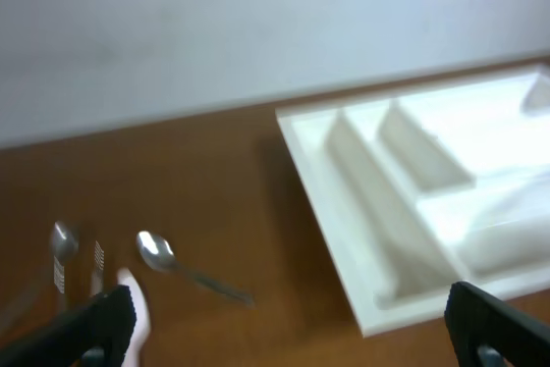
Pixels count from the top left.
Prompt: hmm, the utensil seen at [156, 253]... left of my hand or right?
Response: Left.

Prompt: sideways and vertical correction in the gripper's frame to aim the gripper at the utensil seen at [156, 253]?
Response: Left by 14.3 cm; down by 14.4 cm.

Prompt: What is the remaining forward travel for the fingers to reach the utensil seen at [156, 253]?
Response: Around 20.7 cm.

